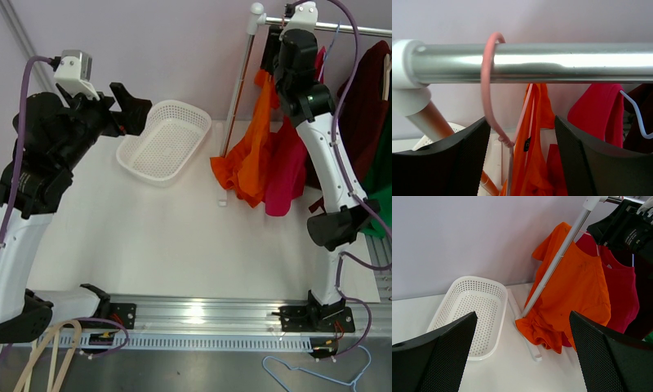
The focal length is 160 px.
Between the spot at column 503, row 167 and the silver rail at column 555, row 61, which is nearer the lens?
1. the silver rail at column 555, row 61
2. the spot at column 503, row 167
1. the silver rail at column 555, row 61

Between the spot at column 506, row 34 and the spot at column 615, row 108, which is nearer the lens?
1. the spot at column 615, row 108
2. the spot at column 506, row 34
1. the spot at column 615, row 108

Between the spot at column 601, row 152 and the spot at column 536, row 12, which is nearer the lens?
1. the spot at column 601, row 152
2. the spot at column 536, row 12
1. the spot at column 601, row 152

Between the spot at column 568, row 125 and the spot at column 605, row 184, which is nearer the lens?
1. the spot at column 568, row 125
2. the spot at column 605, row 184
2. the spot at column 605, row 184

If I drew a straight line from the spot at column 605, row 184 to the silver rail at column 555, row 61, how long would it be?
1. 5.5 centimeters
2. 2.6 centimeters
1. 5.5 centimeters

